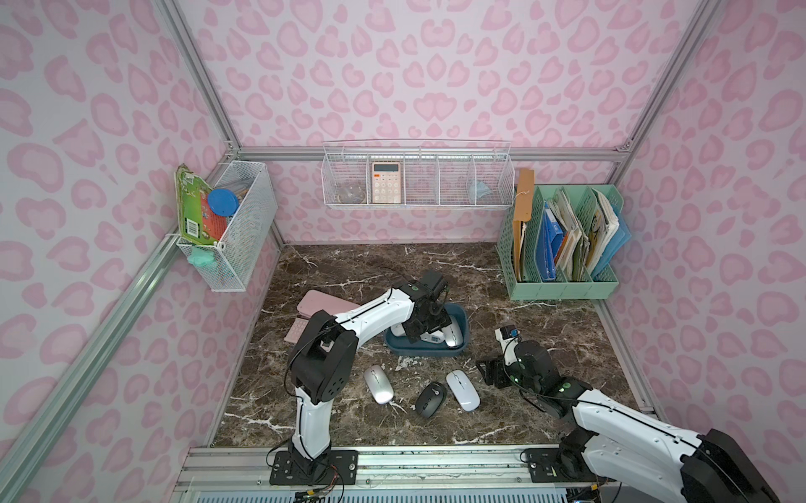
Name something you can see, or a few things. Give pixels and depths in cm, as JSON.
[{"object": "silver mouse", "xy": [379, 385], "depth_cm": 86.0}, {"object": "black Lecoo mouse", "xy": [429, 400], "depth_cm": 83.4}, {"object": "white flat mouse", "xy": [461, 385], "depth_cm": 85.3}, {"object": "pink calculator in basket", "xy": [386, 183], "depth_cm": 96.1}, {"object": "green card package", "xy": [198, 224], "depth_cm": 70.7}, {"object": "white wire shelf basket", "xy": [377, 174], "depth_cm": 96.2}]
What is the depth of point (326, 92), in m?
0.856
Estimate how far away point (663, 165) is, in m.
0.864
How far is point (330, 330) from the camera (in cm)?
54.7
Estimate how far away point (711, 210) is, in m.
0.733
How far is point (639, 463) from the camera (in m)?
0.538
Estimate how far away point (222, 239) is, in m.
0.707
